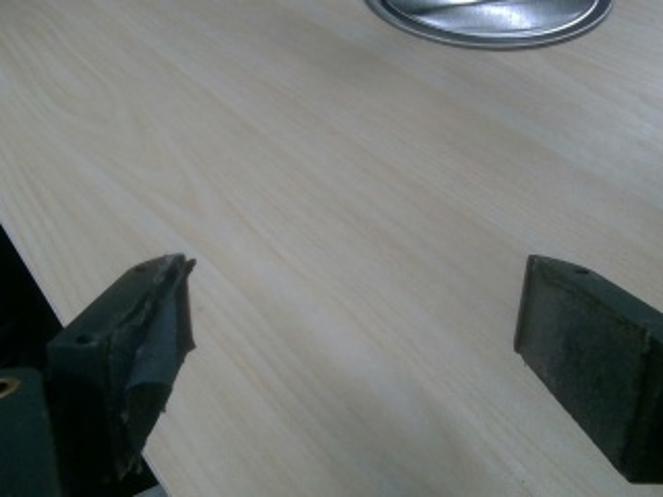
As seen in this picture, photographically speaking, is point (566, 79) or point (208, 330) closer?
point (208, 330)

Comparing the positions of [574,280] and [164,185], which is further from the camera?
[164,185]

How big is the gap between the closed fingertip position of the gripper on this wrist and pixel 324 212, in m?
0.069

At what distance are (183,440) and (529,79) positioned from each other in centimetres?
21.8

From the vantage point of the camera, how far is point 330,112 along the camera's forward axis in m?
0.212

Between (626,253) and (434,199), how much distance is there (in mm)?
70

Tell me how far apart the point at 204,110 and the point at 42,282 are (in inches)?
4.20

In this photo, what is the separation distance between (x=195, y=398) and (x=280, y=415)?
27 mm

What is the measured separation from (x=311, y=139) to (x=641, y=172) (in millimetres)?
137

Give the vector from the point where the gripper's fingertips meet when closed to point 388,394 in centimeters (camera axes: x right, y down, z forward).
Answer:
(1.3, 3.8, 2.5)

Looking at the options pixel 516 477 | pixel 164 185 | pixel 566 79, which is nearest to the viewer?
pixel 516 477

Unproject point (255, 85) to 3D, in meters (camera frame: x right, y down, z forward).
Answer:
(-0.039, -0.083, 0.227)

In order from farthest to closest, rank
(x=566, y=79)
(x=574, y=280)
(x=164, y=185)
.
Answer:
(x=566, y=79)
(x=164, y=185)
(x=574, y=280)

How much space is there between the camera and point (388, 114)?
0.691 feet

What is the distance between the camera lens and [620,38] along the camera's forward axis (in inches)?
9.56

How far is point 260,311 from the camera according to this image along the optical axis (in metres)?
0.154

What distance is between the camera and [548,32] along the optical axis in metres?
0.240

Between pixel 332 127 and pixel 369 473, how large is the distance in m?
0.144

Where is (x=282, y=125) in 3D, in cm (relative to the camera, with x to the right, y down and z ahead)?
(-2.3, -5.7, 20.8)

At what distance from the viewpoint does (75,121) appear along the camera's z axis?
21.5 cm

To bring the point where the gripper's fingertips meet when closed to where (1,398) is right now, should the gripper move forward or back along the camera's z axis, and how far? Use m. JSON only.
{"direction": "back", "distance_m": 0.056}

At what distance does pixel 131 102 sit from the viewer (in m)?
0.222

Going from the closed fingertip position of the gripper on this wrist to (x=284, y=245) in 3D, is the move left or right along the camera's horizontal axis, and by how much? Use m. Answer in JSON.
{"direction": "left", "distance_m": 0.022}

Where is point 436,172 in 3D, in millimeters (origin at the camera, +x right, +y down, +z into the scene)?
(43, -31, 189)

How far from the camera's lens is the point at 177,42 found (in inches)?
9.94

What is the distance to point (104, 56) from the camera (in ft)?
0.809

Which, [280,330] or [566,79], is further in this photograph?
[566,79]
